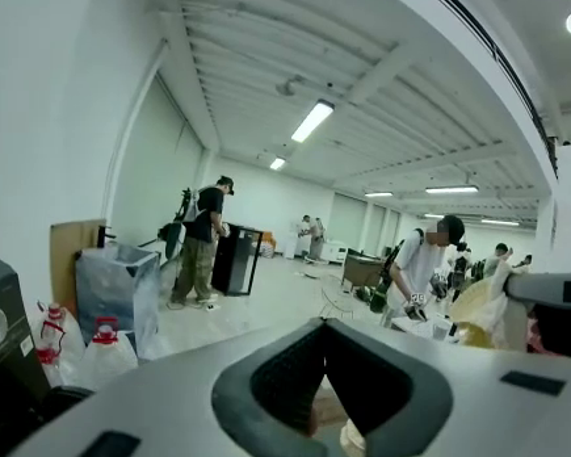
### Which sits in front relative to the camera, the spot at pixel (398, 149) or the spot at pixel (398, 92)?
the spot at pixel (398, 92)

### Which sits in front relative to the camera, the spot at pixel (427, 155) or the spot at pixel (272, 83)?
the spot at pixel (272, 83)

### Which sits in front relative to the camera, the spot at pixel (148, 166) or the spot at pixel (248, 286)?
the spot at pixel (148, 166)

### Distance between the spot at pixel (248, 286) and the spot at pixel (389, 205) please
4.05 meters

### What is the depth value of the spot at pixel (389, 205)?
4.77 meters

